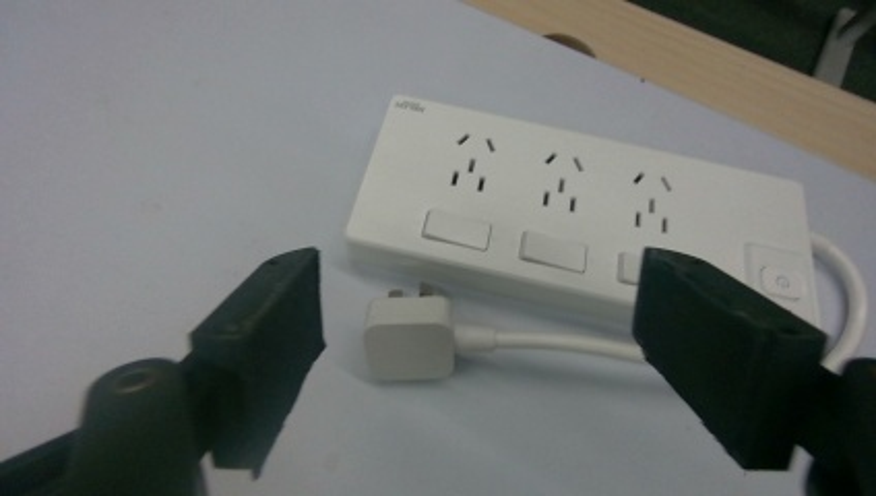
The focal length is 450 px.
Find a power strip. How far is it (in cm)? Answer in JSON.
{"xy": [579, 220], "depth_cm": 20.8}
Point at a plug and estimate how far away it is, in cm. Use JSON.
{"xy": [408, 337], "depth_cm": 17.4}
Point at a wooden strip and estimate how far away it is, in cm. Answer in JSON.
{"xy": [711, 71], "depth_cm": 32.2}
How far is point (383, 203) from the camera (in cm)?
20.6
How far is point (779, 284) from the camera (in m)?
0.198
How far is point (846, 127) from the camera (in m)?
0.307
